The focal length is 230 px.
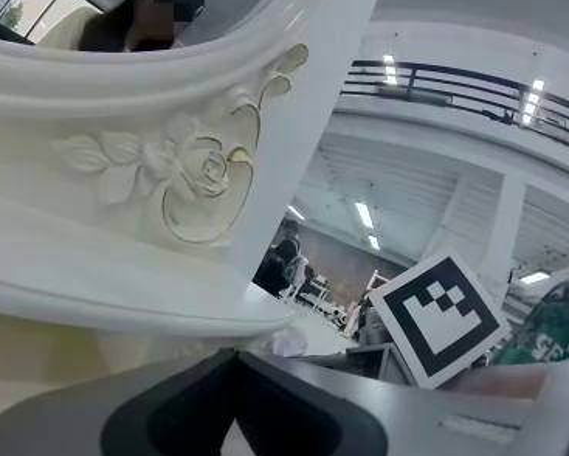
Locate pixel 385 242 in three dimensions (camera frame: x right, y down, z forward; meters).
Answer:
(2.161, 0.298, 4.984)

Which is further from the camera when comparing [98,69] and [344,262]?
[344,262]

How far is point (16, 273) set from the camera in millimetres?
54

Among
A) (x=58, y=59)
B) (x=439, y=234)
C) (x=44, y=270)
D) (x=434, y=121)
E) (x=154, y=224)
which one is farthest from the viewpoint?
(x=439, y=234)

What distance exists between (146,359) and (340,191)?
4398mm

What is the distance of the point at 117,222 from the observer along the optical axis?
7.16 inches

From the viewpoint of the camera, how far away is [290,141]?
0.41 meters

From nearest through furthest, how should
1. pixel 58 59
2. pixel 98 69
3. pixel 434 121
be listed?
pixel 58 59
pixel 98 69
pixel 434 121

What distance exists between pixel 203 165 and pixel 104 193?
9.8 centimetres

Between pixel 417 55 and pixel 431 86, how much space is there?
152.0cm

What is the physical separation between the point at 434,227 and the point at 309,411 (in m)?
4.54

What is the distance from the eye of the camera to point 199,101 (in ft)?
0.68

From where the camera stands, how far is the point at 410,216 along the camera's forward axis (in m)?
3.92

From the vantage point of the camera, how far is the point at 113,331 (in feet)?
0.27

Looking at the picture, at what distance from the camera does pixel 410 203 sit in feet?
11.99

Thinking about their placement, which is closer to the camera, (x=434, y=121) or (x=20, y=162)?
(x=20, y=162)

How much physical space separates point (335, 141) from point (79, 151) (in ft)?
10.48

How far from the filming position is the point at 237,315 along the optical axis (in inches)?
6.27

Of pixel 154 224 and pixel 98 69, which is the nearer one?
pixel 98 69

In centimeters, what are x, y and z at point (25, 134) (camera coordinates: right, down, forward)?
(-17.4, -7.1, 9.6)

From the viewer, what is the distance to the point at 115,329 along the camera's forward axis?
83mm

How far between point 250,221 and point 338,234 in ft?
16.20

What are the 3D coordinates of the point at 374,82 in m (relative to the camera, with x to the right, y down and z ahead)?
(1.269, -1.935, 2.913)
